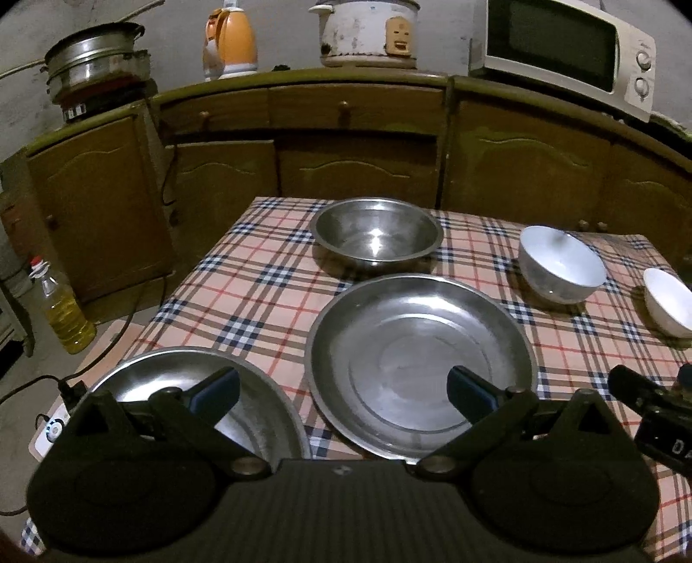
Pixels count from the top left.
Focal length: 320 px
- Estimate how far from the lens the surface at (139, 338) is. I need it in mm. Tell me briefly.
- Measured from the camera, the surface at (139, 338) is 298 mm away.
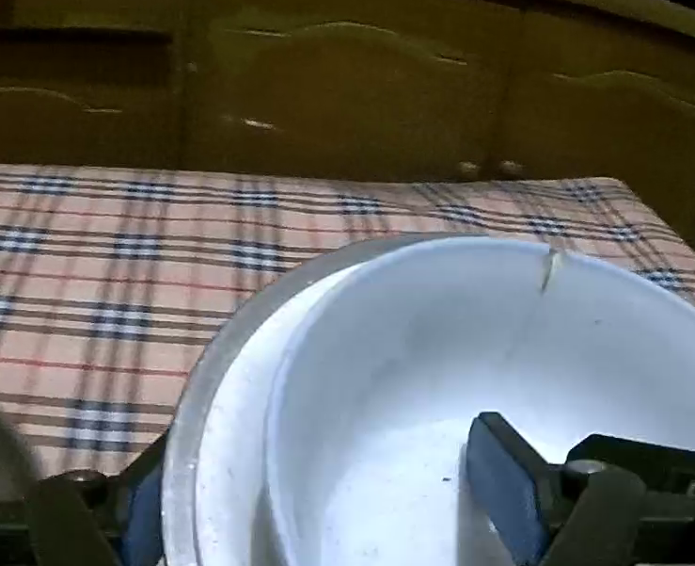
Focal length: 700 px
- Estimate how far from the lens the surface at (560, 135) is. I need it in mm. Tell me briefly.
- Measured from the camera, the surface at (560, 135) is 838 mm away.
